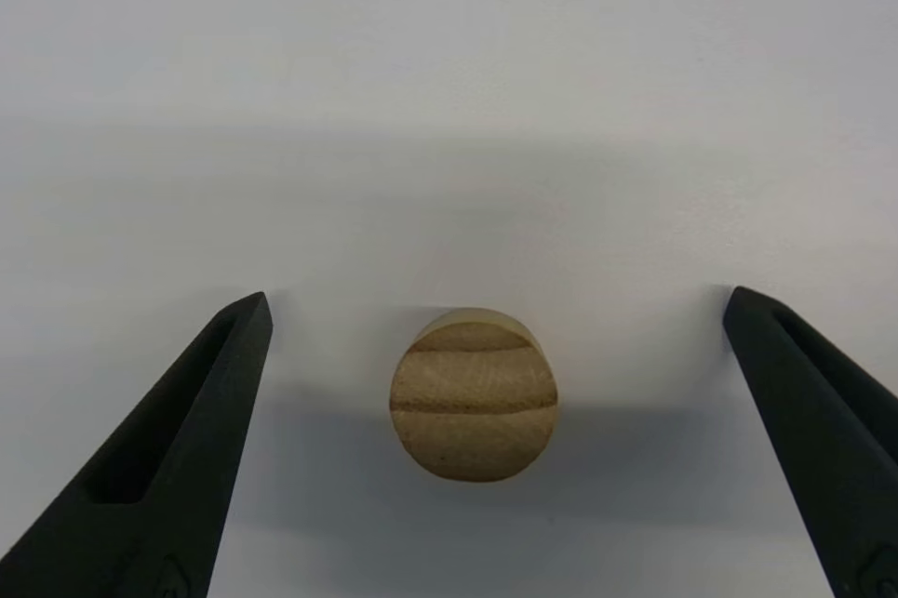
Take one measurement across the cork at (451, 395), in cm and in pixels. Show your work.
Actual size ≈ 3.1 cm
Edge pixels: (390, 395), (558, 395)
Size in pixels = 558 - 390 = 168 px
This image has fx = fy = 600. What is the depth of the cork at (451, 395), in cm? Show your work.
Distance = focal length × actual size / size in pixels = 600 × 3.1 / 168 = 11.1 cm
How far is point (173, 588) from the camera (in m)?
0.075
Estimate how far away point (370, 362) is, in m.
0.136
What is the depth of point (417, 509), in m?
0.143
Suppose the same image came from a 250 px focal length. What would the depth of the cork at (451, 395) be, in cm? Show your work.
Distance = focal length × actual size / size in pixels = 250 × 3.1 / 168 = 4.6 cm
